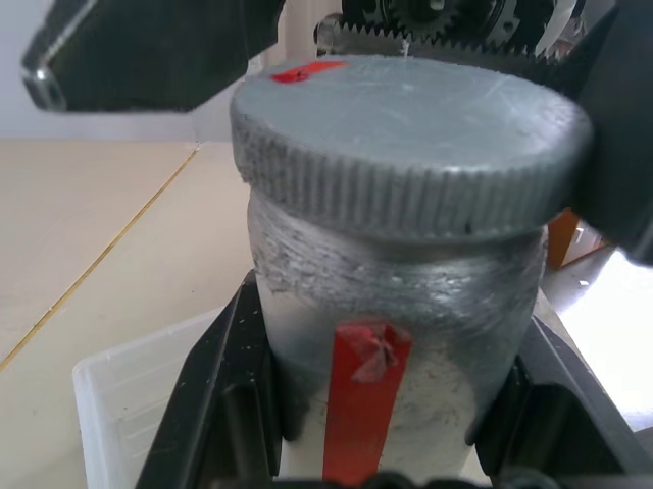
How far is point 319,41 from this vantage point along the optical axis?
0.294 ft

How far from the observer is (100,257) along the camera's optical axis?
37.7 centimetres

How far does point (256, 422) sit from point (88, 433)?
0.483ft

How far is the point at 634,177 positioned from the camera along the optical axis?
2.00 inches

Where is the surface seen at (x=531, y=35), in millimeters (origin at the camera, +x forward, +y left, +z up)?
(86, -44, 46)

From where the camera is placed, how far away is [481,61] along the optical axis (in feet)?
0.268

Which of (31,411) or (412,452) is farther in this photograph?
(31,411)

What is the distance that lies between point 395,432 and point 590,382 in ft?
0.101

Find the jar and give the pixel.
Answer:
(393, 347)

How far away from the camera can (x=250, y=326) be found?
68mm

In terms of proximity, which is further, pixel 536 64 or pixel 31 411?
pixel 31 411

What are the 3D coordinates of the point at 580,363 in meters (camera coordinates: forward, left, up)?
(0.064, -0.041, -0.019)

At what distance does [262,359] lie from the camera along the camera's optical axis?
0.063 m

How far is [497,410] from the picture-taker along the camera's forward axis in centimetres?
6.6

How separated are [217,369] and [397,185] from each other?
38 millimetres

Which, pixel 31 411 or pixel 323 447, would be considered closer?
pixel 323 447

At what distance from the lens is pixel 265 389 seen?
6.2 cm

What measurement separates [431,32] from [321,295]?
6.4cm
